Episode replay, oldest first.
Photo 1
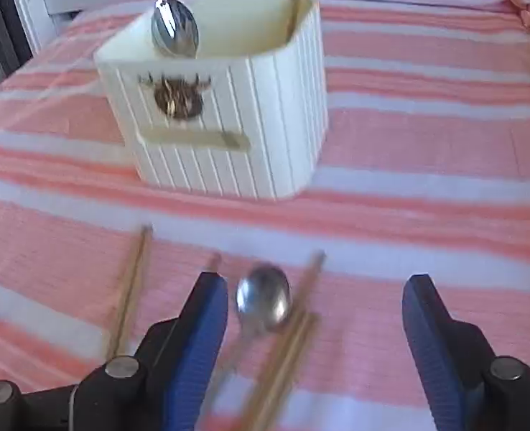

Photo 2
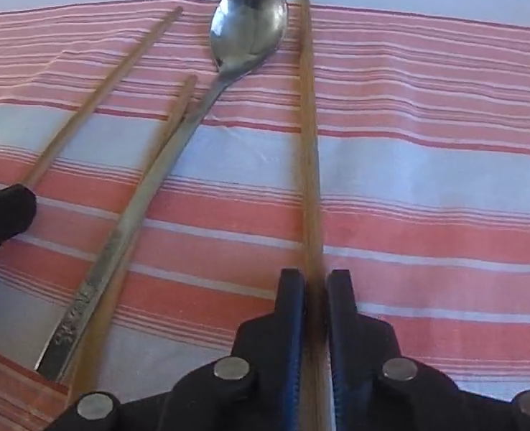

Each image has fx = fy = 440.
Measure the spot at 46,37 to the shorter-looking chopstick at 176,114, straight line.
~11.7cm.
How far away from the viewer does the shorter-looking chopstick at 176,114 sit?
~16.9cm.
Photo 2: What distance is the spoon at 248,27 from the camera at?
~17.2cm.
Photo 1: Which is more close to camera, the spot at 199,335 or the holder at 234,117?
The spot at 199,335.
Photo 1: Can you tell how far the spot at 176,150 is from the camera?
~33.7cm.
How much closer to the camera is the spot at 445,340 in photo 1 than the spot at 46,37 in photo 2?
12.9cm.
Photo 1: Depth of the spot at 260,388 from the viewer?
~24.1cm.
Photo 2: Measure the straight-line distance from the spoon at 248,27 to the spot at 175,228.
~9.0cm.
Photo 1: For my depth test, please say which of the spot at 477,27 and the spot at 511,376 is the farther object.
The spot at 477,27.
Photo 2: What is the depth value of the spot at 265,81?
~17.3cm.
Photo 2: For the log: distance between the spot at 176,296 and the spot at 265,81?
~9.3cm.
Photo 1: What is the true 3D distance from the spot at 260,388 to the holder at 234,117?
~17.5cm.
